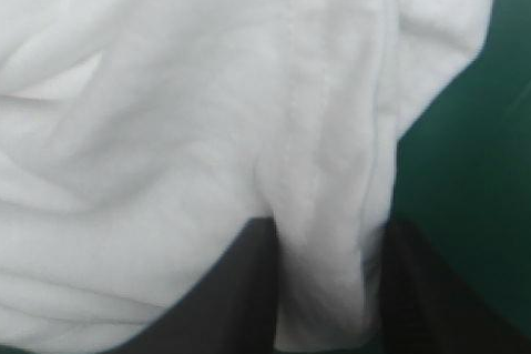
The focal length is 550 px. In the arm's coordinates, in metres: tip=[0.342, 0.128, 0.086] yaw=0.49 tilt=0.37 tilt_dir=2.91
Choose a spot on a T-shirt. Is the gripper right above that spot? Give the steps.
T-shirt: pixel (192, 95)
Going straight down, the gripper lands at: (329, 258)
Gap right in the image ≈ -0.034 m
Gap up in the image ≈ 0.035 m
Image right, in the arm's axes = (cos(yaw), sin(yaw)) = (cos(0.49), sin(0.49)) = (0.882, 0.471)
Image up, in the arm's axes = (-sin(yaw), cos(yaw)) = (-0.471, 0.882)
Move = gap right * image right + gap up * image up = -0.034 * (0.882, 0.471) + 0.035 * (-0.471, 0.882) = (-0.046, 0.015) m
Target = tip + move = (0.342, 0.128) + (-0.046, 0.015) = (0.296, 0.143) m
Distance to move = sqrt((-0.046)^2 + 0.015^2) = 0.048 m
Lined up (within 0.02 m)? 0.048 >= 0.02, so no
